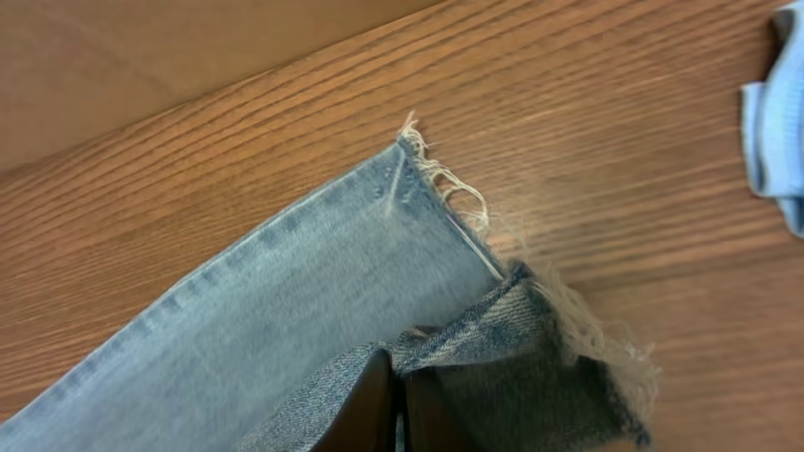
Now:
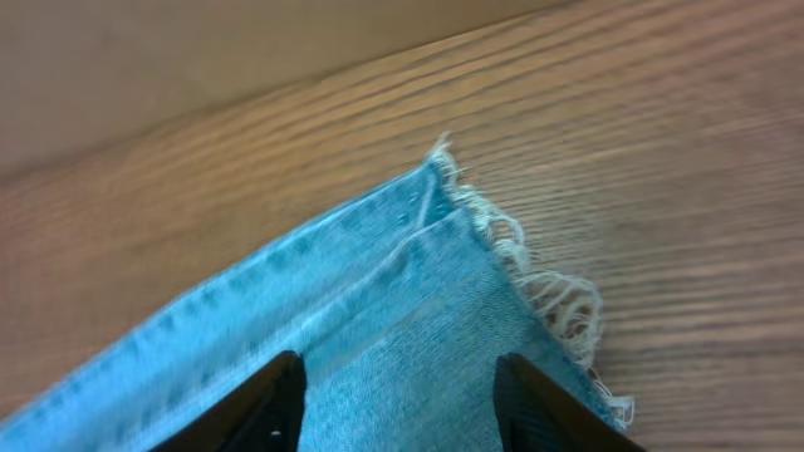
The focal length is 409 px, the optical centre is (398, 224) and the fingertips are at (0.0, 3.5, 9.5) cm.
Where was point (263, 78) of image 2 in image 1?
[224, 72]
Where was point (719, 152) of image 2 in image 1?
[629, 107]
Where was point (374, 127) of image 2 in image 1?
[331, 109]
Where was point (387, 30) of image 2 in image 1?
[334, 19]
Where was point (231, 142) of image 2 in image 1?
[202, 133]
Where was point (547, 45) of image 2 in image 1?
[480, 22]
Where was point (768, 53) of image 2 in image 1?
[667, 18]
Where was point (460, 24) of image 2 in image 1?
[402, 8]
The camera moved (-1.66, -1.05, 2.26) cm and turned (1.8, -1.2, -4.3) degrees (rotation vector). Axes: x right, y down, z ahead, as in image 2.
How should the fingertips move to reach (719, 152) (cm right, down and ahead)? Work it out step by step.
In image 1: (629, 107)
Lens distortion: small
Without the rotation = (629, 107) rotated by (-1.8, 1.2, 4.3) degrees = (646, 137)
Disparity in x = 646 - 719 = -73 px
Pixels from centre = 646 - 398 = 248 px
Depth = (focal length * move right - pixels from centre * move ahead) / disparity = (409 * (-1.66) - 248 * 2.26) / (-73) = (-678.94 - 560.48) / (-73) = -1239.42 / (-73) = 17.0 cm
Right of the camera ≈ 13.5 cm
Down from the camera ≈ -3.0 cm
From the fingertips = (right, down, depth) - fingertips = (13.5, -3.0, 17.0) - (0.0, 3.5, 9.5) = (13.5, -6.5, 7.5) cm
Would closing now pinch that exact spot? no
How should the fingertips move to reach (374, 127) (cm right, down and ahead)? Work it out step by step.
In image 1: (331, 109)
Lens distortion: small
Without the rotation = (331, 109) rotated by (-1.8, 1.2, 4.3) degrees = (349, 119)
Disparity in x = 349 - 374 = -25 px
Pixels from centre = 349 - 398 = -49 px
Depth = (focal length * move right - pixels from centre * move ahead) / disparity = (409 * (-1.66) - (-49) * 2.26) / (-25) = (-678.94 - (-110.74)) / (-25) = -568.2 / (-25) = 22.7 cm
Right of the camera = (x - centre x) * depth / focal length = (374 - 398) * 22.7 / 409 = -1.3 cm
Down from the camera = (y - centre y) * depth / focal length = (127 - 224) * 22.7 / 409 = -5.4 cm
From the fingertips = (right, down, depth) - fingertips = (-1.3, -5.4, 22.7) - (0.0, 3.5, 9.5) = (-1.3, -8.9, 13.2) cm
Would closing now pinch that exact spot? no
